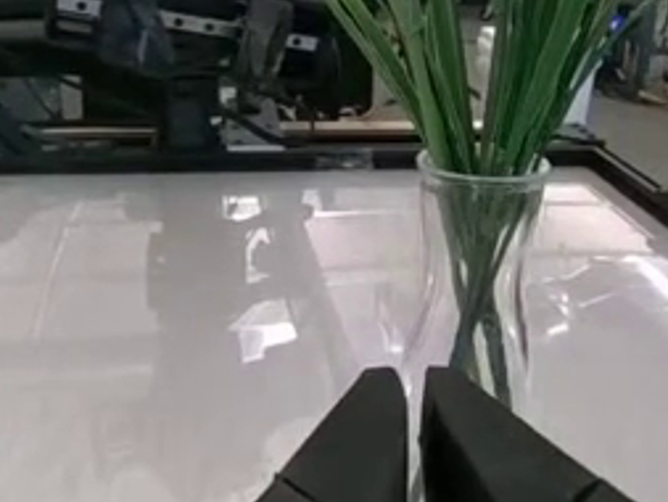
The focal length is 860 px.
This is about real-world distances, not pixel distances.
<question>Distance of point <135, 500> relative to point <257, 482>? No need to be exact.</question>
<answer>About 5 cm.</answer>
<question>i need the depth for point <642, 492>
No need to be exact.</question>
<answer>35 cm or so.</answer>
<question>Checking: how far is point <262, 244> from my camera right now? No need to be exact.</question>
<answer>Maybe 57 cm.</answer>
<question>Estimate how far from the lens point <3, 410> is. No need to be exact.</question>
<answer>About 38 cm from the camera.</answer>
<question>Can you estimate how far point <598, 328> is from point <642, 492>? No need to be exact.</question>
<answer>14 cm</answer>
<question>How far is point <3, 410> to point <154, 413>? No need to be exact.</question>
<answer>Approximately 7 cm.</answer>
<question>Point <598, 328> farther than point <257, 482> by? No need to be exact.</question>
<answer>13 cm more distance.</answer>
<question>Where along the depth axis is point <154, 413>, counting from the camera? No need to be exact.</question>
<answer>It's about 39 cm away.</answer>
